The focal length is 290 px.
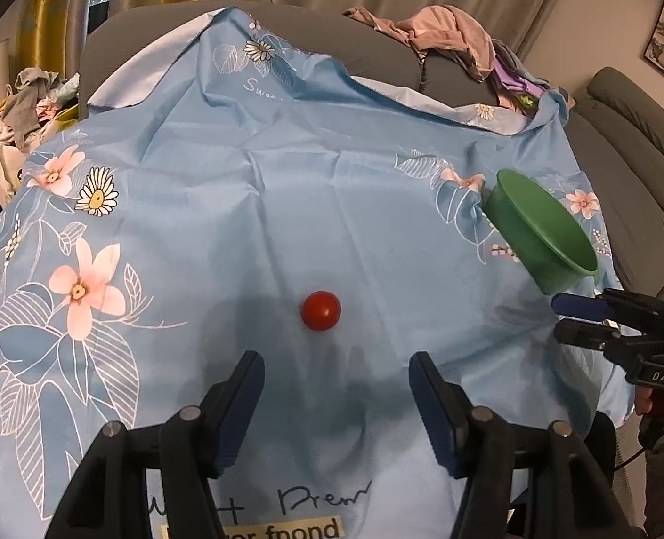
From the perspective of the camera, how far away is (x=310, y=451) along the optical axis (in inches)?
5.24

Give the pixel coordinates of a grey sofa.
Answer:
(632, 174)

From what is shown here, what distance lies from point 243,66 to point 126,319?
491mm

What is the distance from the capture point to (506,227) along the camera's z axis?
307mm

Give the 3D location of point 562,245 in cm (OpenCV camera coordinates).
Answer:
(39.4, -4.7, 37.7)

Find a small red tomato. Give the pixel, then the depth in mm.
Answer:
(320, 311), 200 mm

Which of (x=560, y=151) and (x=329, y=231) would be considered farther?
(x=560, y=151)

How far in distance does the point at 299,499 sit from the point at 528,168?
0.914 m

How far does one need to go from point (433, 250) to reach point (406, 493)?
24.7cm

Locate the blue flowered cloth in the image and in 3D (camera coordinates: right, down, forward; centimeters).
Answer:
[199,240], at (-11.3, -2.6, 22.7)

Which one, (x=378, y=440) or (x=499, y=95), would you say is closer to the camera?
(x=378, y=440)

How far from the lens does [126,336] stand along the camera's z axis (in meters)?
0.162

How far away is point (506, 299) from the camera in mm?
273

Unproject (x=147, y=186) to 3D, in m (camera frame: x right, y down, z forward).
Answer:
(-0.180, -0.083, 0.232)

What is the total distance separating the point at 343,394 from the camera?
0.180m

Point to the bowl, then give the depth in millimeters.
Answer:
[536,240], 273 millimeters

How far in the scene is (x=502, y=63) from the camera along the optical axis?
56.7 cm

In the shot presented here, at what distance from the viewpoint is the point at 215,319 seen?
0.192 metres

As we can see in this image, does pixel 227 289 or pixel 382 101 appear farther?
pixel 382 101

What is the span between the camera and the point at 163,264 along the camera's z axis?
20.6 centimetres

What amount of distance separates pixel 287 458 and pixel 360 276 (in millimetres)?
162
